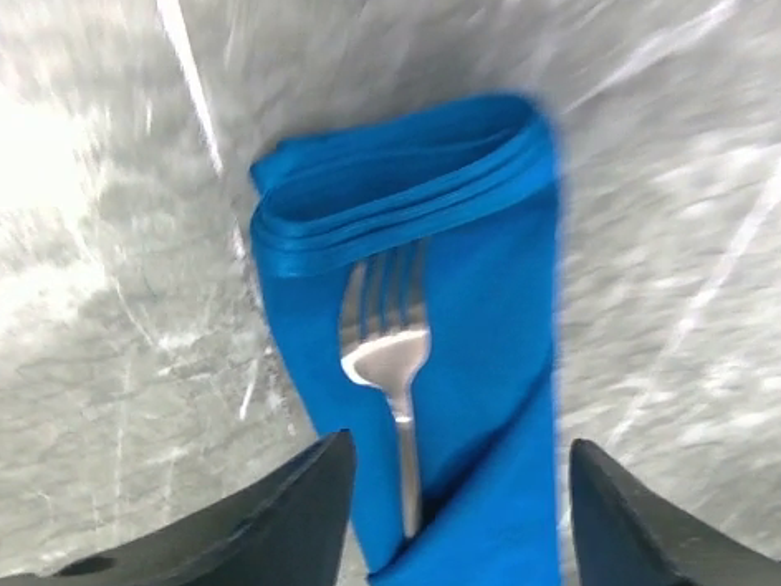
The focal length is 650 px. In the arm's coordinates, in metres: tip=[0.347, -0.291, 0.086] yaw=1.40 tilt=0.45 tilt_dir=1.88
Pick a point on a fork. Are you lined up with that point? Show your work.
Fork: pixel (383, 323)
Spot straight below the gripper: (394, 321)
Offset right in the image ≈ -0.004 m
Offset up in the image ≈ 0.000 m
Image right, in the arm's axes = (cos(yaw), sin(yaw)) = (cos(1.40), sin(1.40)) = (0.170, 0.985)
Image up, in the arm's axes = (-sin(yaw), cos(yaw)) = (-0.985, 0.170)
Move = offset right · image right + offset up · image up = -0.004 · (0.170, 0.985) + 0.000 · (-0.985, 0.170) = (-0.001, -0.004) m
Goal = tip + move = (0.347, -0.291) + (-0.001, -0.004) = (0.346, -0.295) m
Distance to move = √((-0.001)² + (-0.004)²) = 0.004 m
Lined up (within 0.02 m)? 0.004 < 0.02, so yes
